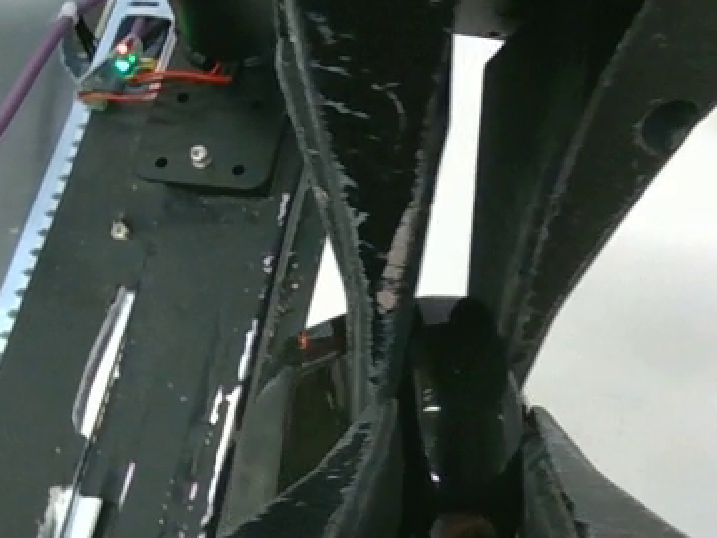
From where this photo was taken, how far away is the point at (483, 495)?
12.2 centimeters
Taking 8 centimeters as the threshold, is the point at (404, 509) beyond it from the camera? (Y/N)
Y
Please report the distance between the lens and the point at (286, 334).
40.2 centimeters
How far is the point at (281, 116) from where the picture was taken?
44.9 centimeters
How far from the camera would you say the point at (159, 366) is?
40.0 centimeters
